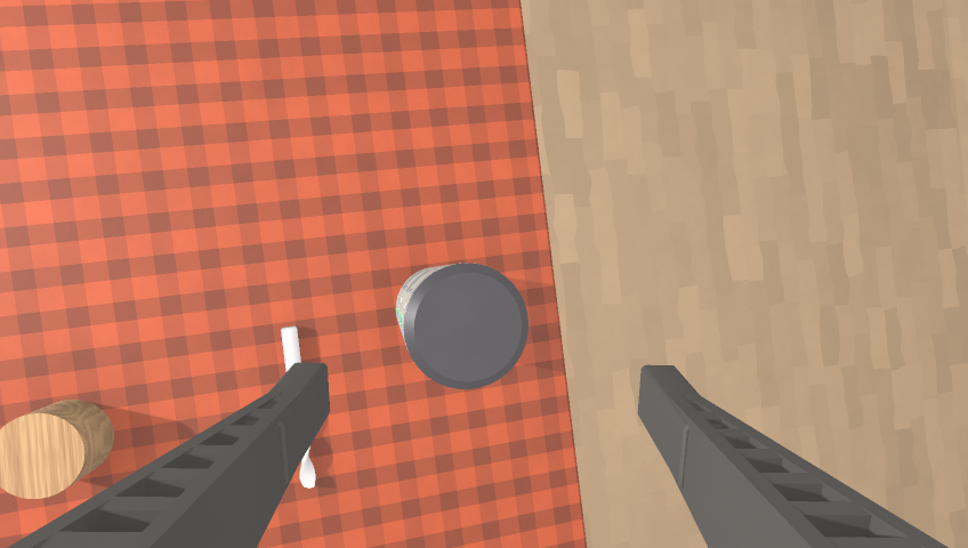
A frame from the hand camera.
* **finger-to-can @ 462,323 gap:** 9.1 cm
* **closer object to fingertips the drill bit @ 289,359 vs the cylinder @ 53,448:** the drill bit
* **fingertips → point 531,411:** 24.5 cm
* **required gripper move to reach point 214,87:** left: 16.5 cm, up: 9.4 cm, forward: 22.4 cm
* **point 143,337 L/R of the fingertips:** left
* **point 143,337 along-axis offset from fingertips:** 18.3 cm
